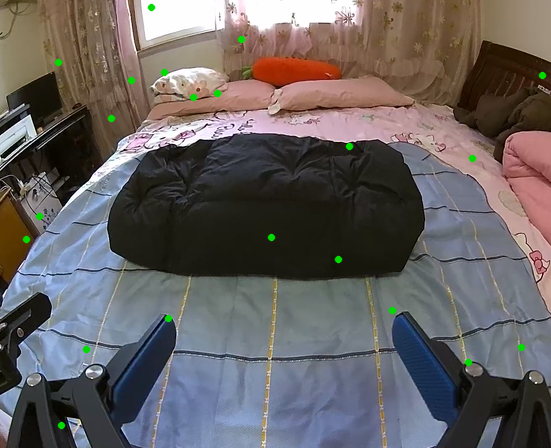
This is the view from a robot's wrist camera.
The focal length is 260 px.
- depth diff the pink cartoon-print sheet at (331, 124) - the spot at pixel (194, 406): 671 mm.
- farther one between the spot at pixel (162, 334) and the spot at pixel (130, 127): The spot at pixel (130, 127).
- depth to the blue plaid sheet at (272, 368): 306 mm.
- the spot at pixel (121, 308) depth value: 384 mm.
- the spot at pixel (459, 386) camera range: 54 mm.
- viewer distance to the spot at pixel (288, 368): 305 mm.
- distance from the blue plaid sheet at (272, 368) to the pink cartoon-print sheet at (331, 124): 884 mm.
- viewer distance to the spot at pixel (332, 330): 342 mm.
